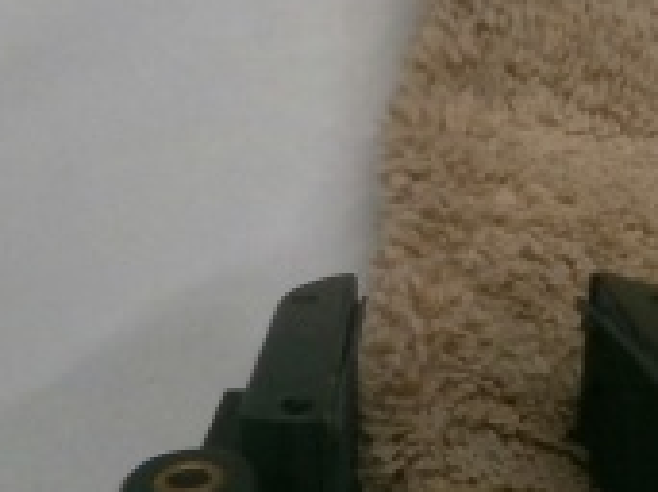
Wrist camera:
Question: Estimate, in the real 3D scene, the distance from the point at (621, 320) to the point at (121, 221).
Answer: That's roughly 3.0 inches.

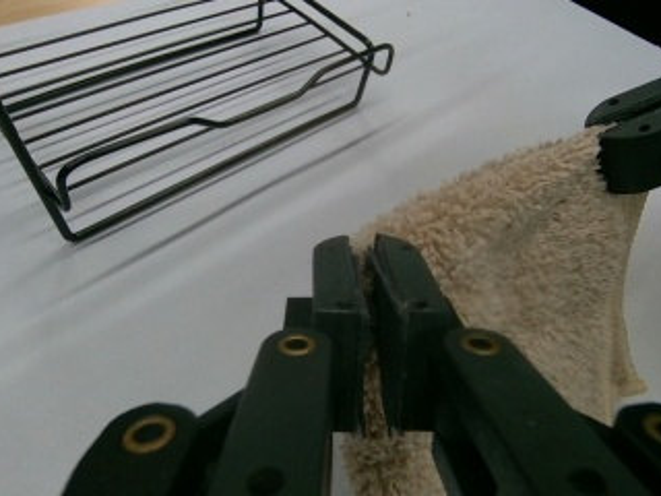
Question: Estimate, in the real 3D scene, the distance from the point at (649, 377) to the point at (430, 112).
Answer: That's roughly 8.0 inches.

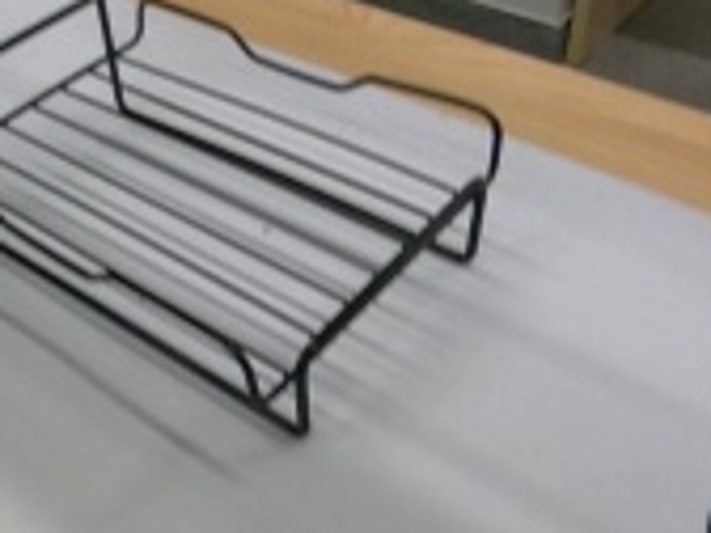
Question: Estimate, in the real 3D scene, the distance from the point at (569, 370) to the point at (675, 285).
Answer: That's roughly 2.4 inches.

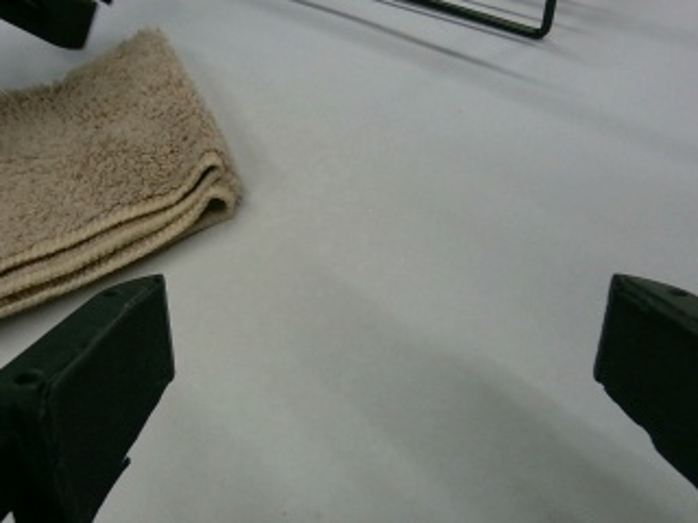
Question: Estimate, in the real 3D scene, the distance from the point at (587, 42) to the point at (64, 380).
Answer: That's roughly 9.1 inches.

